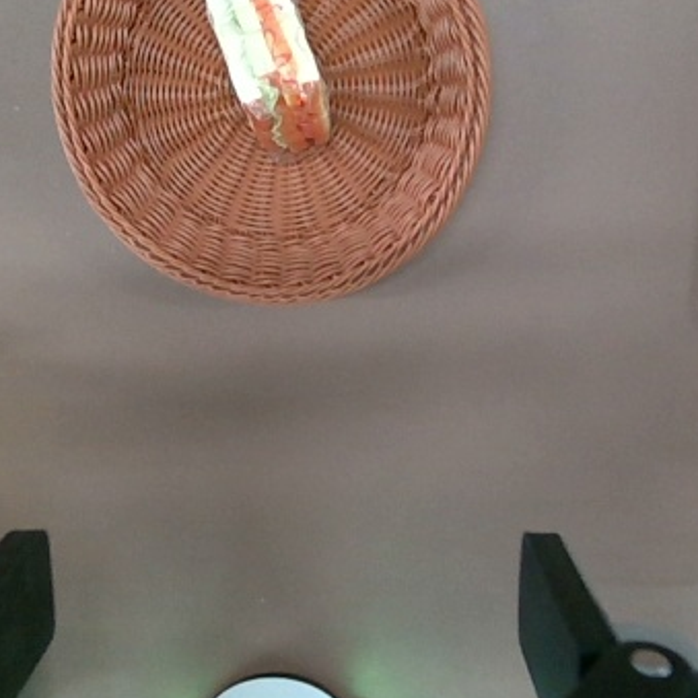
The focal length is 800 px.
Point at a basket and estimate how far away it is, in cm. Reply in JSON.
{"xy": [252, 227], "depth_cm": 59.8}
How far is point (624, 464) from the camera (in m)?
0.652
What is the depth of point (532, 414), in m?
0.644
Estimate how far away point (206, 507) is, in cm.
67.9
